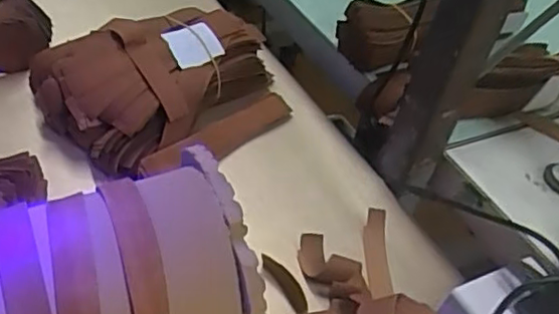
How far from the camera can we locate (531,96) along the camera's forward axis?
0.515 m

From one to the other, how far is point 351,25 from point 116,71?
209 millimetres

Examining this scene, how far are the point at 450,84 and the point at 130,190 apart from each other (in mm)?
222

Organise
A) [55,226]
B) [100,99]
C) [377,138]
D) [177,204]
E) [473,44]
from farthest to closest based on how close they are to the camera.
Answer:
[377,138], [100,99], [473,44], [177,204], [55,226]

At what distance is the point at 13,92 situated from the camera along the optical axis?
0.515 meters

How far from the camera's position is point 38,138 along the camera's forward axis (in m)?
0.483

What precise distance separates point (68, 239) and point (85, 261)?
0.015 m

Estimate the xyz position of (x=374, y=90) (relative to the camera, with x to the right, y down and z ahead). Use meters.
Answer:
(0.076, -0.056, 0.534)

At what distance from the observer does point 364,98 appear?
0.545 metres

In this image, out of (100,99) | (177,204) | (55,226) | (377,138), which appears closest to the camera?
(55,226)

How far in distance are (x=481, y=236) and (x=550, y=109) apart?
0.403ft

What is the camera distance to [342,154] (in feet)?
1.704

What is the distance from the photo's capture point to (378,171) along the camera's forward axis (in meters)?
0.510

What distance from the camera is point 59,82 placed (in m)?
0.456

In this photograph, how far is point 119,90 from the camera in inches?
18.15

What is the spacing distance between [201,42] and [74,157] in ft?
0.452

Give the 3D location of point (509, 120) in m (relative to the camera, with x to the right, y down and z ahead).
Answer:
(0.174, -0.030, 0.521)

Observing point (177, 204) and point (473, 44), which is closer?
point (177, 204)

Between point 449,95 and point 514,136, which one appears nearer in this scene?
point 449,95

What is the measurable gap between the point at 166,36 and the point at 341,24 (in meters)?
0.158

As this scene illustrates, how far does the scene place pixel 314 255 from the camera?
44.5 cm

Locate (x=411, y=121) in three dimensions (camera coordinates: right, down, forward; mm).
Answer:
(91, -26, 464)

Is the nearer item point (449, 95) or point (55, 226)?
point (55, 226)
